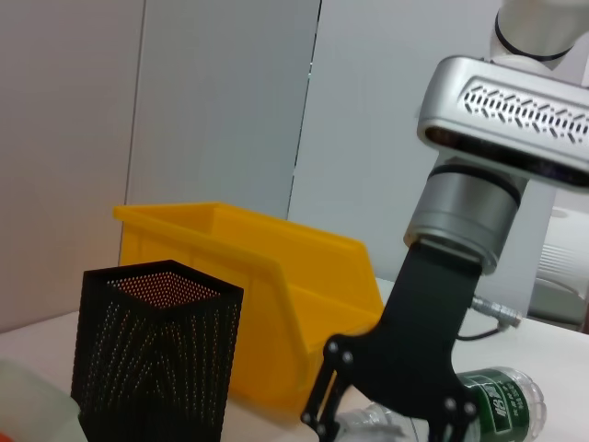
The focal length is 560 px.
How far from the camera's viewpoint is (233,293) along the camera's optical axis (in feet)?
1.152

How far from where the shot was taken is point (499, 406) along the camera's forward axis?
1.277 feet

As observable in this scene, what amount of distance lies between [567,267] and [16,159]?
2.770m

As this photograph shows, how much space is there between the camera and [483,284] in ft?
2.889

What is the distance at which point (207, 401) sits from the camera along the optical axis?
0.360 m

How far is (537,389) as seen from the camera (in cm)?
43.5

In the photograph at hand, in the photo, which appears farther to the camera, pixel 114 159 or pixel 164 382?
pixel 114 159

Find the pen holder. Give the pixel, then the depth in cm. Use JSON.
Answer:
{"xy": [156, 354], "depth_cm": 31.2}

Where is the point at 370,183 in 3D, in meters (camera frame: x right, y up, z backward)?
(0.135, 0.066, -0.924)

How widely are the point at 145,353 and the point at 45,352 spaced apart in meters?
0.207

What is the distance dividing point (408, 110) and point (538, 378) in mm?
459

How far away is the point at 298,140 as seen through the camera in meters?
0.956

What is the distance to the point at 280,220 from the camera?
22.25 inches

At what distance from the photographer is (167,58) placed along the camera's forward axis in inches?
23.99

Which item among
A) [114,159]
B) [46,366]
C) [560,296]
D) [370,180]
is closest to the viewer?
[46,366]

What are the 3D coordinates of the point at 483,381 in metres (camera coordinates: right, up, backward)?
(0.138, -0.112, -0.401)

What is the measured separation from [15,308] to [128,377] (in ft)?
0.782

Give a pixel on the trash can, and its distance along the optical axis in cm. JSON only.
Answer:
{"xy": [267, 277], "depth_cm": 41.1}

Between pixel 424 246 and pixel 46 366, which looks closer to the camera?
pixel 424 246
